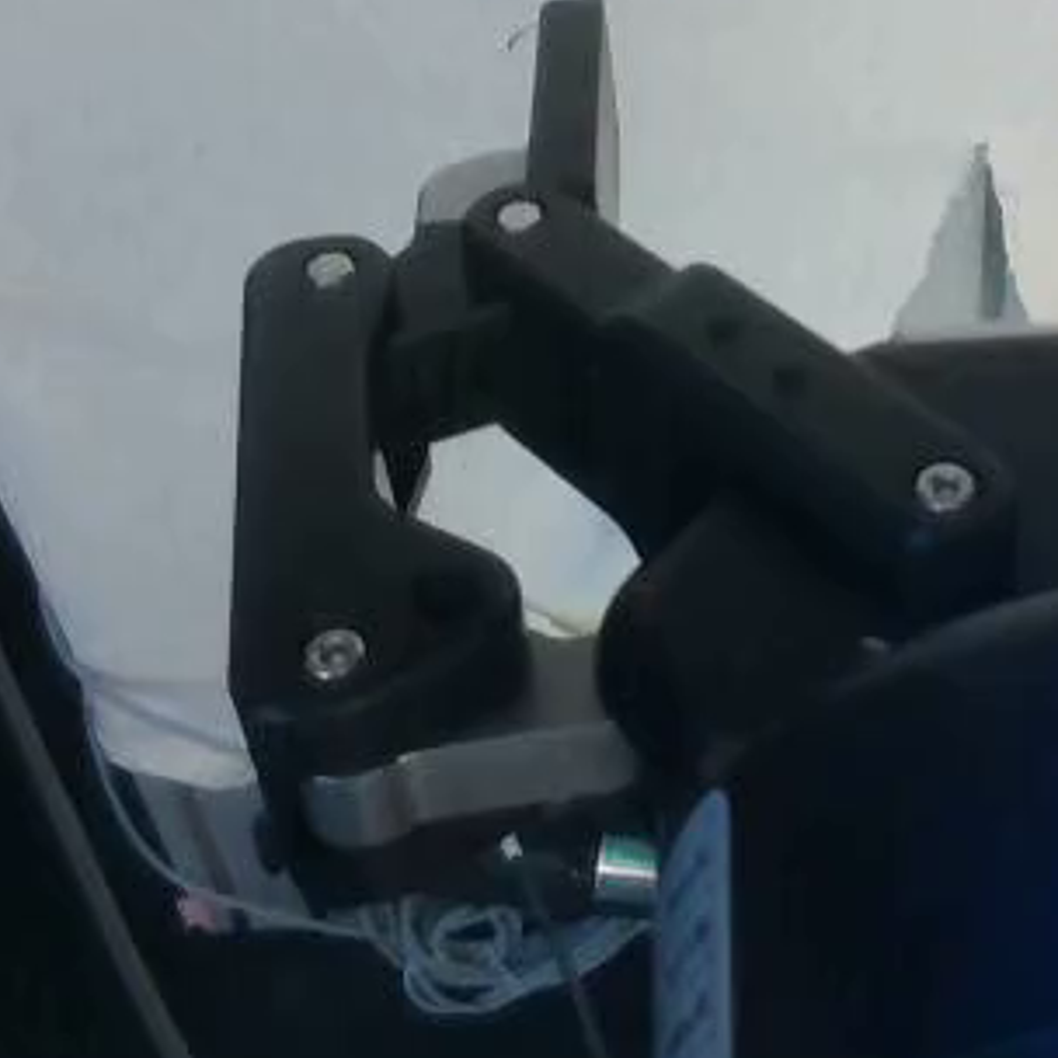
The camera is 532 millimeters above the table.
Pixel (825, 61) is 0 millimeters above the table.
